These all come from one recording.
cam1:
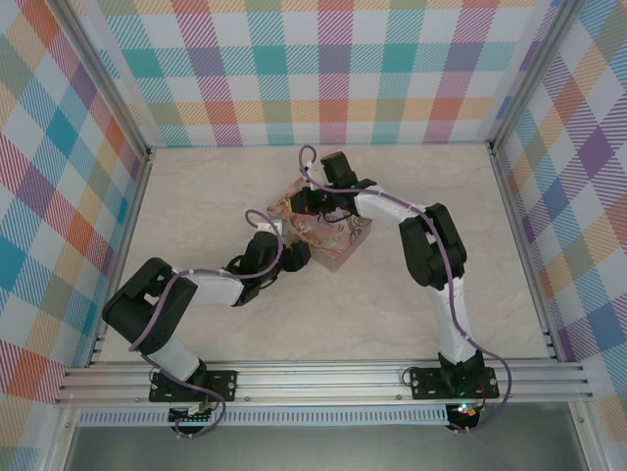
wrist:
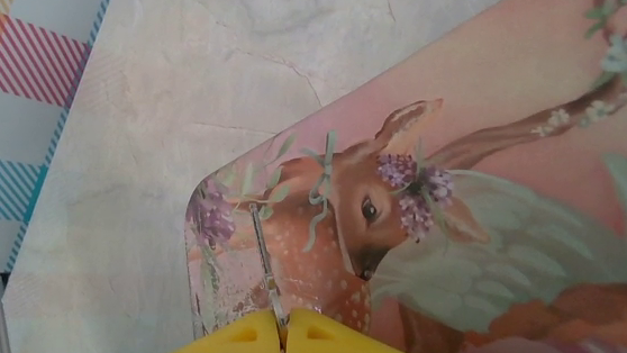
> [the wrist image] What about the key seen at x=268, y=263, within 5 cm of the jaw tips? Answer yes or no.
yes
